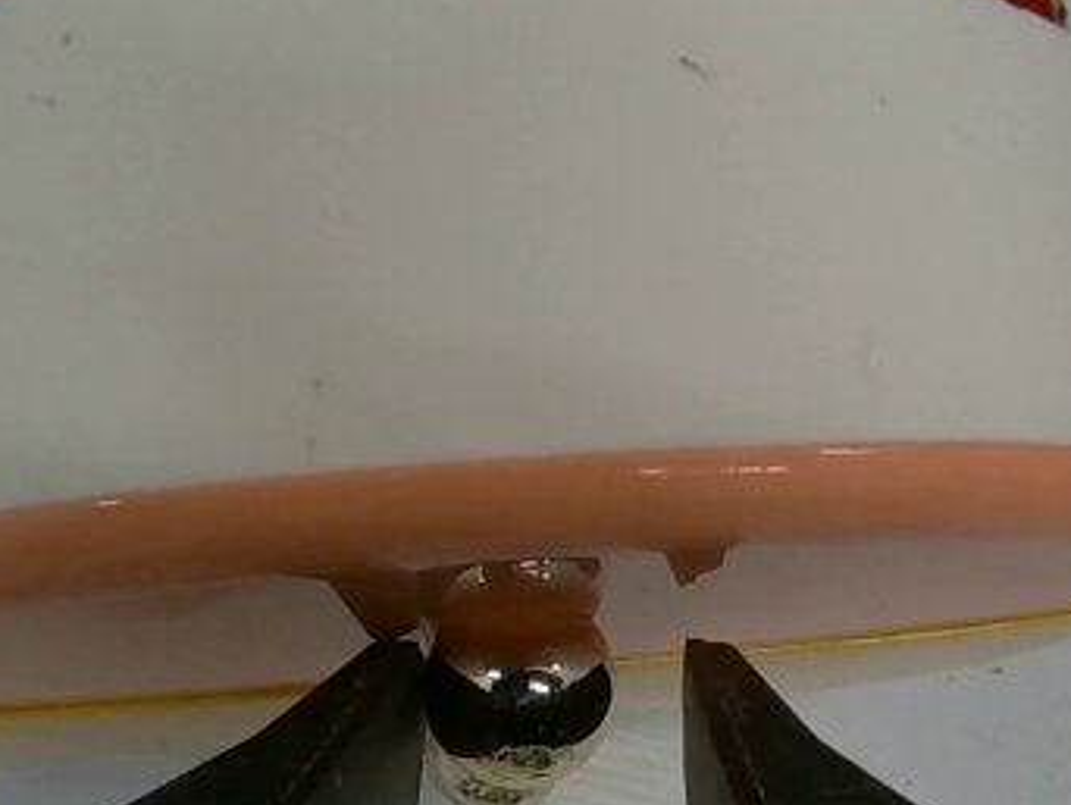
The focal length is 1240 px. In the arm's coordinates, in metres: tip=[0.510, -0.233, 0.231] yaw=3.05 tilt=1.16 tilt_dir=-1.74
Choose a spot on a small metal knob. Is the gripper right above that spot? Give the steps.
Small metal knob: at (515, 700)
Where the gripper would land: (549, 667)
Gap right in the picture ~ -0.005 m
Gap up in the picture ~ -0.004 m
Picture right, in the arm's axes = (cos(yaw), sin(yaw)) = (cos(3.05), sin(3.05)) = (-0.996, 0.091)
Picture up, in the arm's axes = (-sin(yaw), cos(yaw)) = (-0.091, -0.996)
Move = gap right * picture right + gap up * picture up = -0.005 * (-0.996, 0.091) + (-0.004) * (-0.091, -0.996) = (0.005, 0.004) m
Target = tip + move = (0.510, -0.233) + (0.005, 0.004) = (0.515, -0.229) m
Length of the move = sqrt(0.005**2 + 0.004**2) = 0.006 m
Lined up (within 0.02 m)? 0.006 < 0.02, so yes
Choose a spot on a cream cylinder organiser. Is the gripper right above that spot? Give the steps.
Cream cylinder organiser: at (433, 142)
Where the gripper would land: (549, 667)
Gap right in the picture ~ -0.018 m
Gap up in the picture ~ 0.044 m
Picture right, in the arm's axes = (cos(yaw), sin(yaw)) = (cos(3.05), sin(3.05)) = (-0.996, 0.091)
Picture up, in the arm's axes = (-sin(yaw), cos(yaw)) = (-0.091, -0.996)
Move = gap right * picture right + gap up * picture up = -0.018 * (-0.996, 0.091) + 0.044 * (-0.091, -0.996) = (0.014, -0.045) m
Target = tip + move = (0.510, -0.233) + (0.014, -0.045) = (0.524, -0.278) m
Length of the move = sqrt(0.014**2 + (-0.045)**2) = 0.047 m
Lined up (within 0.02 m)? 0.047 >= 0.02, so no
